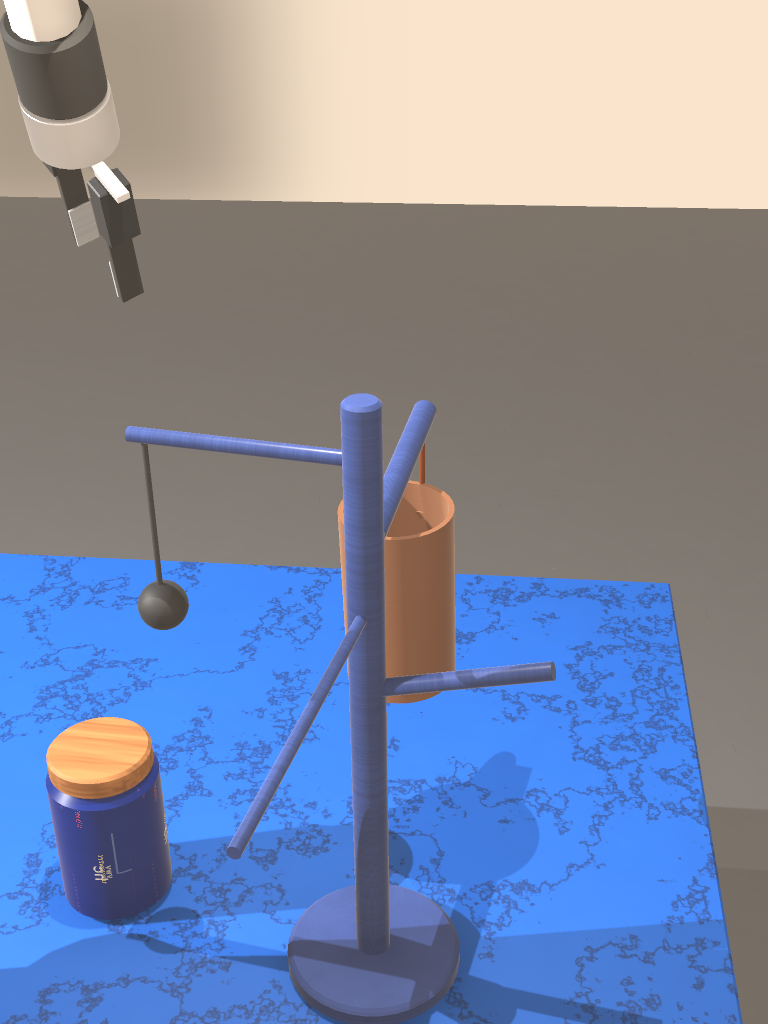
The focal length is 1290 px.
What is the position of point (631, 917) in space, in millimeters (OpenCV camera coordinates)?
(153, 251, 800)

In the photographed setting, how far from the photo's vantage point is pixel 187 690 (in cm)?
101.2

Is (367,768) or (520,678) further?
(367,768)

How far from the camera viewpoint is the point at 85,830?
2.497 ft

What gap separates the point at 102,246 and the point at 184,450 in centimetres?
164.7

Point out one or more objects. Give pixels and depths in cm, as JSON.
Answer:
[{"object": "ball", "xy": [163, 605], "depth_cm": 67.4}]

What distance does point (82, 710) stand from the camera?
3.251 feet

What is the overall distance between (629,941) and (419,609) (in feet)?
0.821

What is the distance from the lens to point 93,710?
0.991 m

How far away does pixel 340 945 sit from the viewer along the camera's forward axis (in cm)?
76.5

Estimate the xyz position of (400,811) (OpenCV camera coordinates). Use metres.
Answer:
(0.011, 0.206, 0.887)

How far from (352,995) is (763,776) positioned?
1.329m

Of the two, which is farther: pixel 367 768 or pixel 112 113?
pixel 112 113

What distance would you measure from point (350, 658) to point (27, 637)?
50.4 centimetres

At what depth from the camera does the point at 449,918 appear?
0.785 meters

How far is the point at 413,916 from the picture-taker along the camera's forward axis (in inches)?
30.86

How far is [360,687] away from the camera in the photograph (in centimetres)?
66.6

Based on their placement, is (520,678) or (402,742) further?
(402,742)
